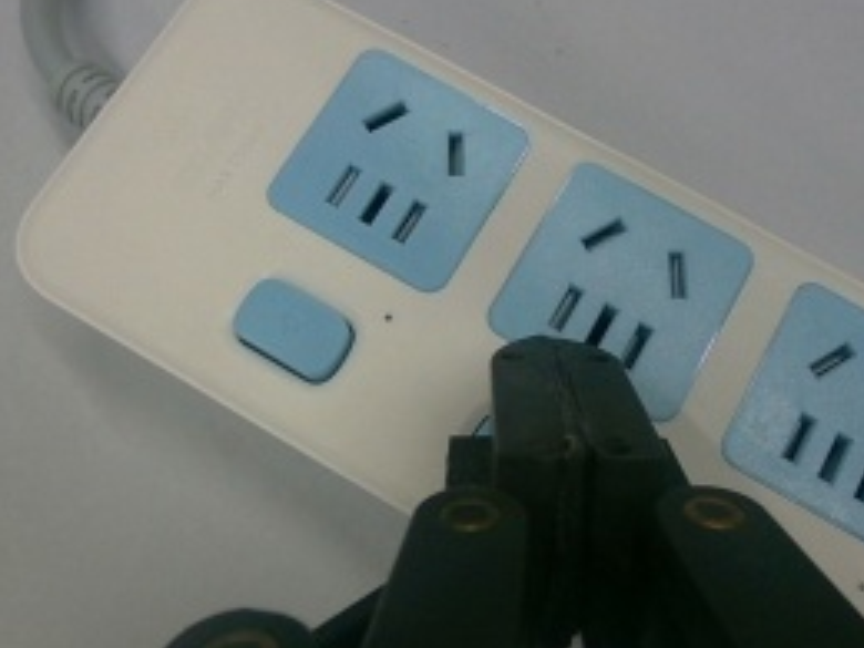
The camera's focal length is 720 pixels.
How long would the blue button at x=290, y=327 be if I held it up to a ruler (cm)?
1.9 cm
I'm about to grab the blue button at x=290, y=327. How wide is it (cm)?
1.2 cm
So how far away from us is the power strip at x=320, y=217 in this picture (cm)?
11.9 cm
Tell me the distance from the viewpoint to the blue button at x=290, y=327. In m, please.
0.114 m
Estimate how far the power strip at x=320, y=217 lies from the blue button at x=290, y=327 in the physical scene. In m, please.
0.019 m
